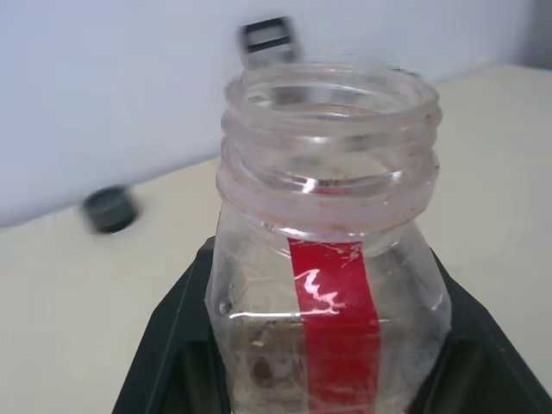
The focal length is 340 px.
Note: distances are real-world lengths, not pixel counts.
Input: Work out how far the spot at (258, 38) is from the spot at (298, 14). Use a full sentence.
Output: The spot at (258, 38) and the spot at (298, 14) sit about 8.8 centimetres from each other.
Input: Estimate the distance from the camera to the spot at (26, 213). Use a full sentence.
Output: The spot at (26, 213) has a depth from the camera of 50.6 centimetres.
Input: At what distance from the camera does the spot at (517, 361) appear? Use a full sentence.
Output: The range from the camera to the spot at (517, 361) is 6.1 centimetres.
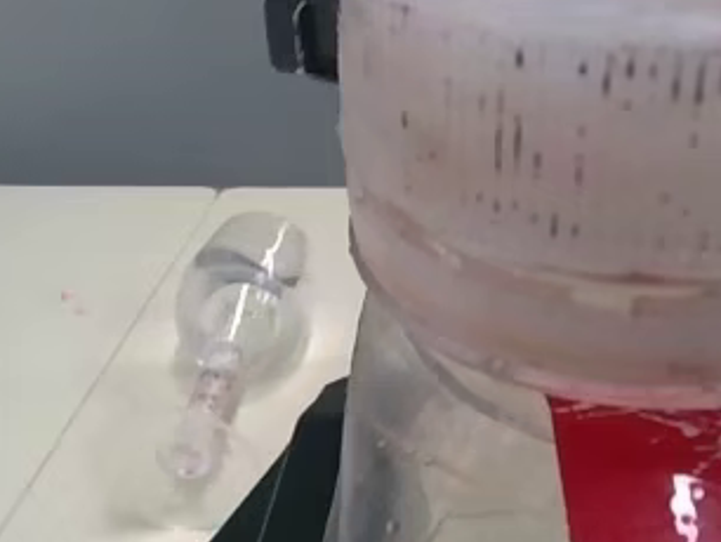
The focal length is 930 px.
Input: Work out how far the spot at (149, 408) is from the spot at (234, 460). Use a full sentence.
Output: The spot at (149, 408) and the spot at (234, 460) sit about 6.4 centimetres from each other.
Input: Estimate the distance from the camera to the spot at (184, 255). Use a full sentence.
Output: The spot at (184, 255) has a depth from the camera of 60.2 centimetres.
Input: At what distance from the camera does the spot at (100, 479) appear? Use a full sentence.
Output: The range from the camera to the spot at (100, 479) is 43.9 centimetres.
